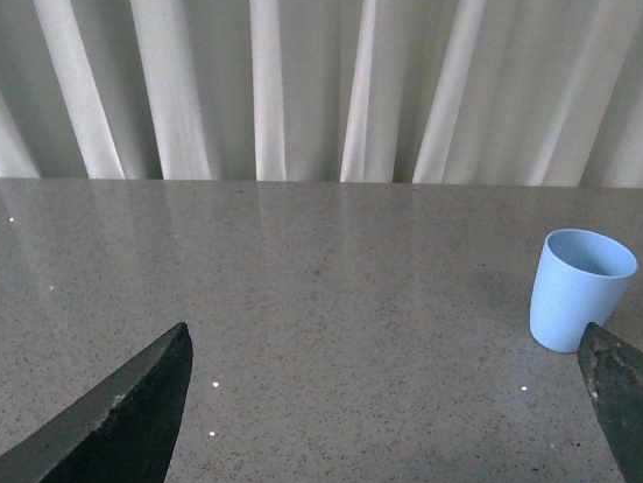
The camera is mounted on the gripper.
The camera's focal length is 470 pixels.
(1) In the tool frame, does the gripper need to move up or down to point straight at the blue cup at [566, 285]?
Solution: Down
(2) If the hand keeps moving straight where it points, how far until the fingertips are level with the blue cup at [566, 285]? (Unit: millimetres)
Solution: ~247 millimetres
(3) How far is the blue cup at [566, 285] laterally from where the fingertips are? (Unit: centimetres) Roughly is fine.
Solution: Right 19 centimetres
